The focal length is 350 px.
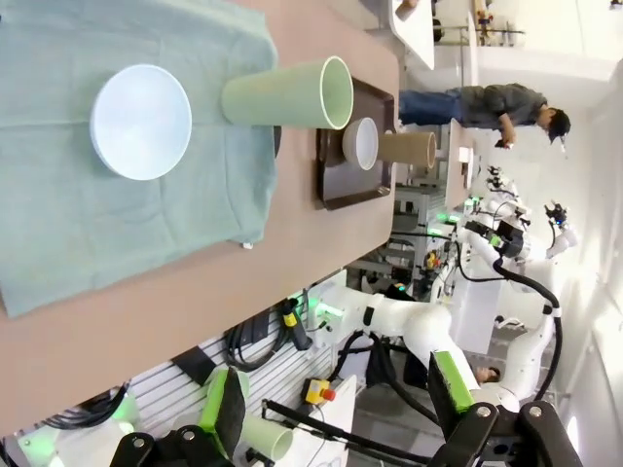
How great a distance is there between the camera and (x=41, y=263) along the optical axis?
25.7 cm

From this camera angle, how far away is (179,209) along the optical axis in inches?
14.85

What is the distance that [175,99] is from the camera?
31.8 centimetres

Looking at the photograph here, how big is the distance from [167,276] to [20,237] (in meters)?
0.180

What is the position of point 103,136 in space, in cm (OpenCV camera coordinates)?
(-18.1, -9.3, 27.0)

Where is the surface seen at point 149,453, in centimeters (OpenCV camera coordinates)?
(-4.3, 5.8, 7.8)

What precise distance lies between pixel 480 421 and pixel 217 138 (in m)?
0.409

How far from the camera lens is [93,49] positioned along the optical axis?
0.258 meters

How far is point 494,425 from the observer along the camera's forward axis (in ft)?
0.271

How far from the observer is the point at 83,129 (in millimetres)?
265

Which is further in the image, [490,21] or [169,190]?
[490,21]

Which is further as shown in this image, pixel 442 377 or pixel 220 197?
pixel 220 197

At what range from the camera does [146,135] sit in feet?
1.016

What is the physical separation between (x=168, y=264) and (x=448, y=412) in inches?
14.01

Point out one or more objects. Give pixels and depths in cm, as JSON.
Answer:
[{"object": "mat", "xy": [58, 195], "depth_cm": 26.2}]

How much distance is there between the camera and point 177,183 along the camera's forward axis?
0.371m

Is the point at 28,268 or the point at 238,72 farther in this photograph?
the point at 238,72

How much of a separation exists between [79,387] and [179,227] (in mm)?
216
